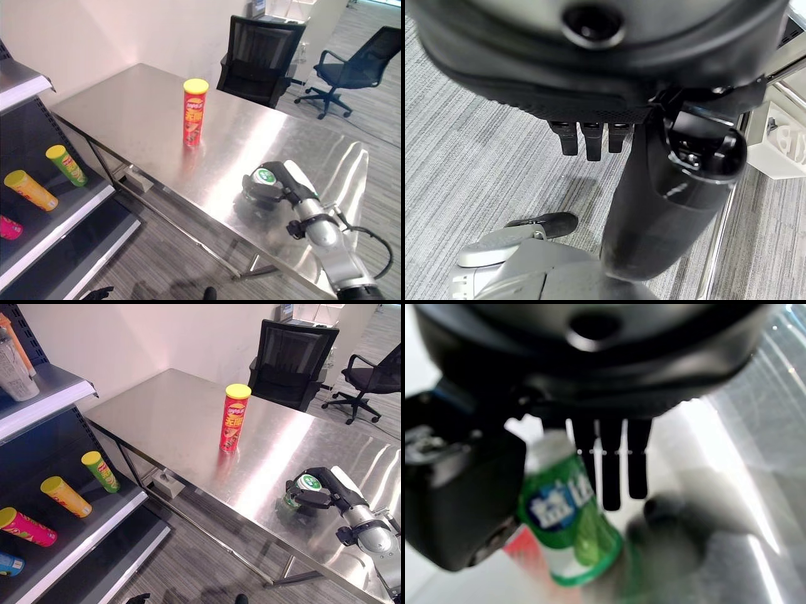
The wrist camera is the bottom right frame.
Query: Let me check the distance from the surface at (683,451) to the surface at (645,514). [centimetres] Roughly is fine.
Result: 7
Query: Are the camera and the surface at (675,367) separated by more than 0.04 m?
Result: yes
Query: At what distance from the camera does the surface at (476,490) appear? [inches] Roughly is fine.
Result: 3
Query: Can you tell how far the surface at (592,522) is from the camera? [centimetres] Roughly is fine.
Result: 10
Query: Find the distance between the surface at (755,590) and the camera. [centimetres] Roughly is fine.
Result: 11
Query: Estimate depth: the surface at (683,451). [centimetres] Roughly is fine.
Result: 17
